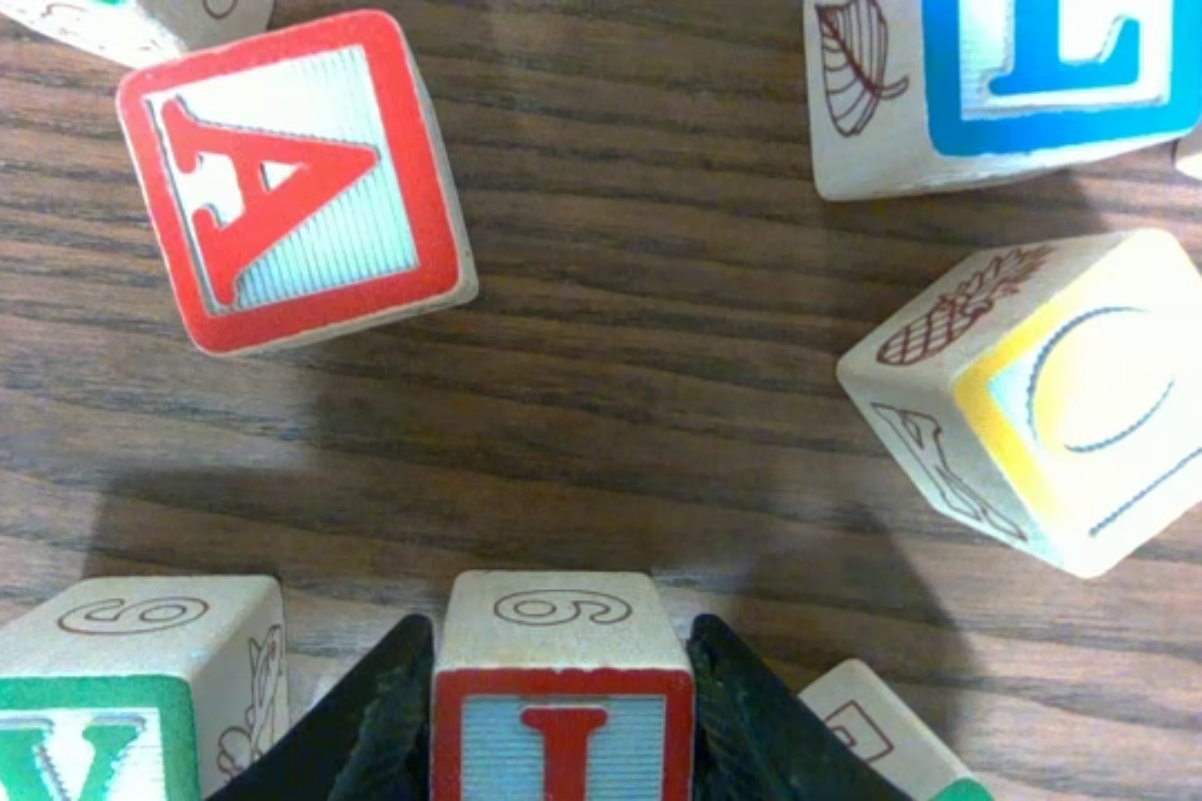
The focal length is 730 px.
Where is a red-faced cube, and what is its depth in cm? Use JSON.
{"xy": [283, 130], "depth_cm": 7.1}
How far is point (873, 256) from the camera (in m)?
0.106
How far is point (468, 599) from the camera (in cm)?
9.7
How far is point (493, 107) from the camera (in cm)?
10.1
